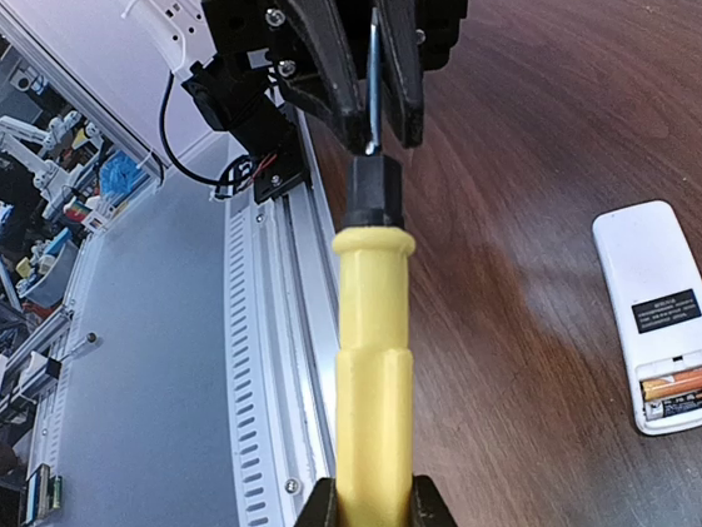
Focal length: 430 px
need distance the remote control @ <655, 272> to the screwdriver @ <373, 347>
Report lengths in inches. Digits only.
7.5

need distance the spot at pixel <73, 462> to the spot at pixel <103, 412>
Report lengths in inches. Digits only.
3.3

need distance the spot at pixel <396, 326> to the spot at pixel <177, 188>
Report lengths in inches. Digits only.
25.0

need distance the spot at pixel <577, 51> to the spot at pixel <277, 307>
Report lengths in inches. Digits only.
14.8

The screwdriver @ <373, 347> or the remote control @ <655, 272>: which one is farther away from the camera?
remote control

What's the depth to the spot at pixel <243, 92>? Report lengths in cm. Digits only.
42.4

